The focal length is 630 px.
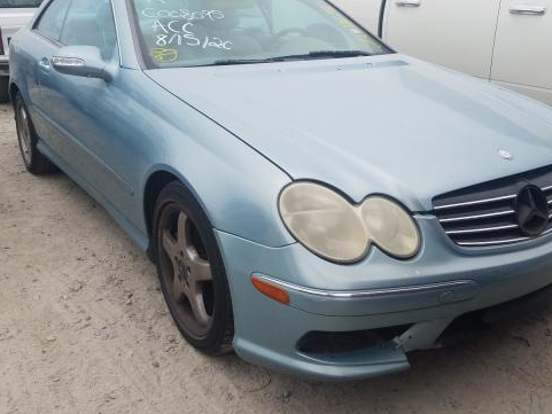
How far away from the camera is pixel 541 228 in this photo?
2162 millimetres

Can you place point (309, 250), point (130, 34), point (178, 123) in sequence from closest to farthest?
1. point (309, 250)
2. point (178, 123)
3. point (130, 34)

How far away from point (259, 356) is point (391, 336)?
0.44m

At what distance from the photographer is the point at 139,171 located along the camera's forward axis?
8.76ft

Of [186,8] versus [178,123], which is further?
[186,8]

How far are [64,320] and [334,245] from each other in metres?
1.50

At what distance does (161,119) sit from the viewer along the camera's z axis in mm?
2560

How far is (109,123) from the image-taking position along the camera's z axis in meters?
2.95

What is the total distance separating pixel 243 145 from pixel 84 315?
1248mm

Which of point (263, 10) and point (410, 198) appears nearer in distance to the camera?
point (410, 198)

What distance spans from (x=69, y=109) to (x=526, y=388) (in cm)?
266

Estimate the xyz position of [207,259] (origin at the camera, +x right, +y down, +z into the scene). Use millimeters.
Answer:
(-261, 201, 2400)

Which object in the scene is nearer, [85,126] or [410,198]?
[410,198]

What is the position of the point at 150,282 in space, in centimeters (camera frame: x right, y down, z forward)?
(-63, 38, 317)

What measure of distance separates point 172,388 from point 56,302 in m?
0.93

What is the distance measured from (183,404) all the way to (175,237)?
2.30 ft

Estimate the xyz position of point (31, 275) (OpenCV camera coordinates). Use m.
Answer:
(-1.25, 0.35, 3.26)

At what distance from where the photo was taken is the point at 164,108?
2.57 metres

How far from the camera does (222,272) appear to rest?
2178mm

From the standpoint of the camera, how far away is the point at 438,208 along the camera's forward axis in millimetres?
2022

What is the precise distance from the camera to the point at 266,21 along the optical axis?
338cm

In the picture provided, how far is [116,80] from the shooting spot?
293 centimetres

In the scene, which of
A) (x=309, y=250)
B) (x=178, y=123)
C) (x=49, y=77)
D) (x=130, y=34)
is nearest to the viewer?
(x=309, y=250)
